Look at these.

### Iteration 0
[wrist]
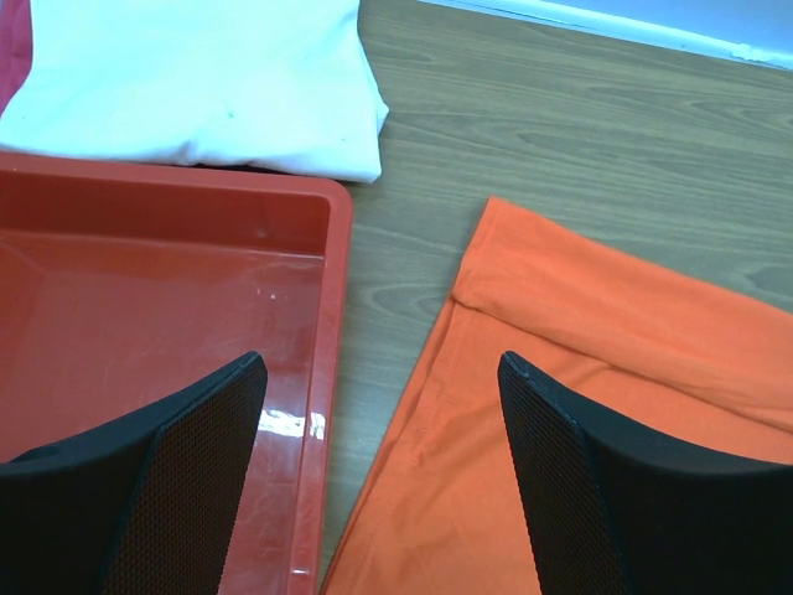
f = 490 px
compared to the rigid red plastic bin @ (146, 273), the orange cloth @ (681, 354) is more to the right in this shot.

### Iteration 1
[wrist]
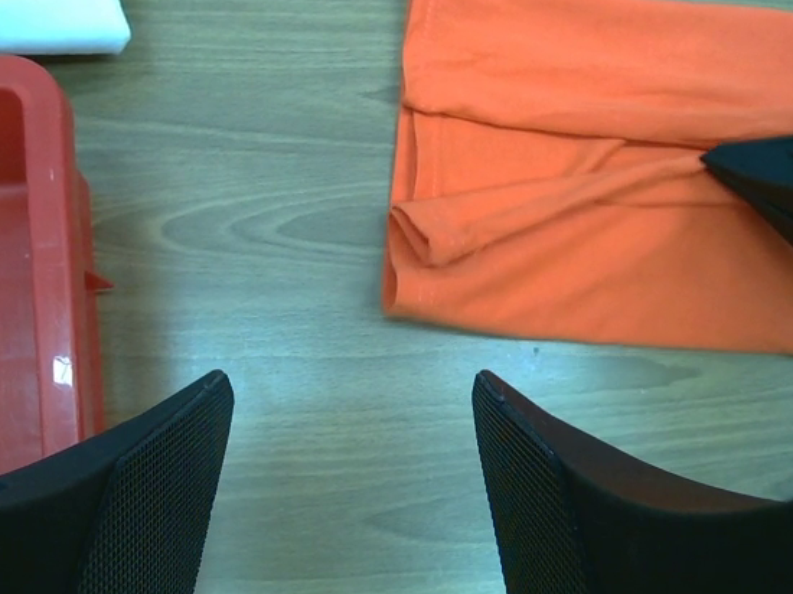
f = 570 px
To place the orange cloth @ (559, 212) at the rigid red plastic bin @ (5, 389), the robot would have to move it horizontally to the left in the image.
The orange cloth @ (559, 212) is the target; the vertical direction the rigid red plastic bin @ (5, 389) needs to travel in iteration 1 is up.
